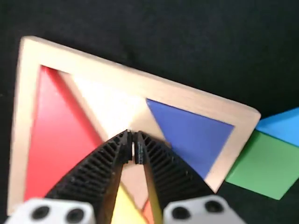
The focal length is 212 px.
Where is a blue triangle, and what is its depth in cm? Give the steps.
Pixel: (191, 135)
Edges: (153, 116), (219, 153)
Span in pixels = sqrt((219 - 153)**2 + (153 - 116)**2) = 76 px
Actual span ~ 4.3 cm
Depth = focal length * actual span / span in pixels = 212 * 4.3 / 76 = 12.0 cm
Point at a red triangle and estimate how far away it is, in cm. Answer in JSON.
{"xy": [56, 135], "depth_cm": 12.4}
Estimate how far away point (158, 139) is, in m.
0.124
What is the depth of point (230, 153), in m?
0.121
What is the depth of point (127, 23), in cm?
10.3
